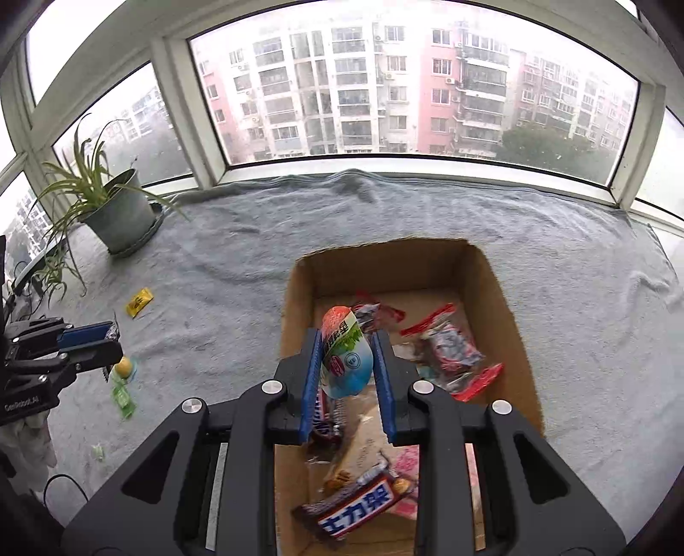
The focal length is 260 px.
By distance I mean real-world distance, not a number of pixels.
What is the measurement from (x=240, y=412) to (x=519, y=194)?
1.565 ft

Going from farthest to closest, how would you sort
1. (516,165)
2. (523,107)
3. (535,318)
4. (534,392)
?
1. (516,165)
2. (523,107)
3. (535,318)
4. (534,392)

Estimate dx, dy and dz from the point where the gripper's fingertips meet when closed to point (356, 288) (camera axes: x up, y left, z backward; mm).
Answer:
(18, -12, -136)

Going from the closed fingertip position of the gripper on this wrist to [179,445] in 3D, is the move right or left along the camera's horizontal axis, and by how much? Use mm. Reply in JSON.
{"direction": "left", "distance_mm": 45}

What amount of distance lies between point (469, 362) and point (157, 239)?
0.50 meters

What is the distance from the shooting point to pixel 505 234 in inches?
12.25

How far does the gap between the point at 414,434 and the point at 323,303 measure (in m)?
0.21

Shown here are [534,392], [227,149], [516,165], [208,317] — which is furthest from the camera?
[227,149]

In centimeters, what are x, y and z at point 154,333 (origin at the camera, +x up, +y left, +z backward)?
(-8.0, 24.0, -26.6)

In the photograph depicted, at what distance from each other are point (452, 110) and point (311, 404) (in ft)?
1.45

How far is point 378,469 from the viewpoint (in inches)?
4.68

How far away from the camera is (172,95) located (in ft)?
0.96

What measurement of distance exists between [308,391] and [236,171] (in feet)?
1.60

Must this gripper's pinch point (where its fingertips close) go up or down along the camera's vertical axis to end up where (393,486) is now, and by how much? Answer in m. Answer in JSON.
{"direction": "down", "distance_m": 0.087}

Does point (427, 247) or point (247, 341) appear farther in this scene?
point (247, 341)

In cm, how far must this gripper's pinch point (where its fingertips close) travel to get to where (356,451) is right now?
8.1

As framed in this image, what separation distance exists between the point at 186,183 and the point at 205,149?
0.12 metres

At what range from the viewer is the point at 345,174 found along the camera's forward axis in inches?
15.63

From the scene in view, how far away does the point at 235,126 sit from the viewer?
1.321ft

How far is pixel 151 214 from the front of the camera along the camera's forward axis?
415 mm

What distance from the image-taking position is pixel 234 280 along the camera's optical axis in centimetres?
30.7

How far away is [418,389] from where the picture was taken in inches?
3.04

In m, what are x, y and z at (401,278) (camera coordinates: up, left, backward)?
(-0.008, -0.058, -0.257)

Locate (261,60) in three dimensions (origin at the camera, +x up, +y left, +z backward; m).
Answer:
(0.333, 0.129, -0.305)

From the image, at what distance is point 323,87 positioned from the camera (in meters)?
0.34

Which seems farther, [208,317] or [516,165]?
[516,165]

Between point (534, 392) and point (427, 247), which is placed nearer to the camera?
point (534, 392)
